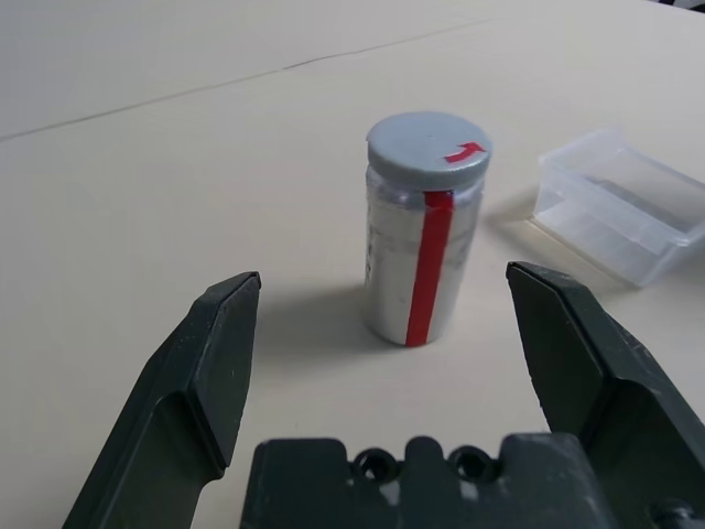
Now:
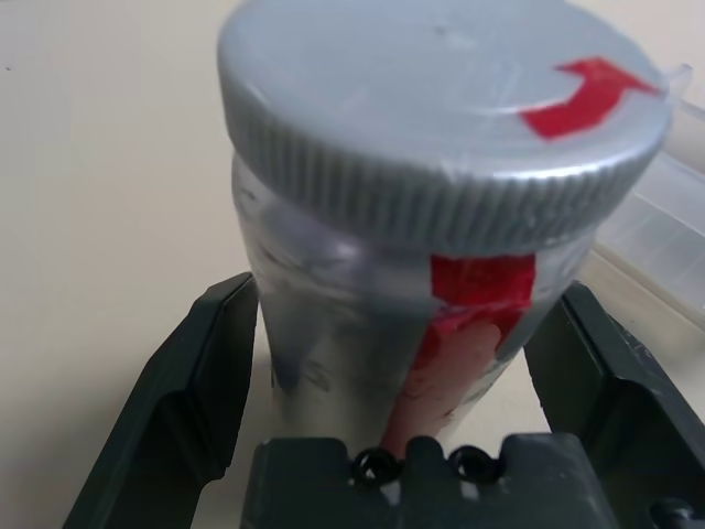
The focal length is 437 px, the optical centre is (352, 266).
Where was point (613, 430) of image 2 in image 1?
on the gripper
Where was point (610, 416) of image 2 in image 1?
on the gripper
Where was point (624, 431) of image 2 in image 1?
on the gripper
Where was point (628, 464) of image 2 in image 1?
on the gripper
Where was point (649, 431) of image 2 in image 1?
on the gripper
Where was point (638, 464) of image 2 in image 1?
on the gripper
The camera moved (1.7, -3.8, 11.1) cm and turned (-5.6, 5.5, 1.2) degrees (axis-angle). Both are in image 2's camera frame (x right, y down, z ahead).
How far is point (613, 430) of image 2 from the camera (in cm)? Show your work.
In image 1: it moves with the camera, so can't triangulate
Depth by eye ≈ 7.8 cm
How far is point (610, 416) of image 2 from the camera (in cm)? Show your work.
In image 1: it moves with the camera, so can't triangulate
Depth by eye ≈ 7.8 cm
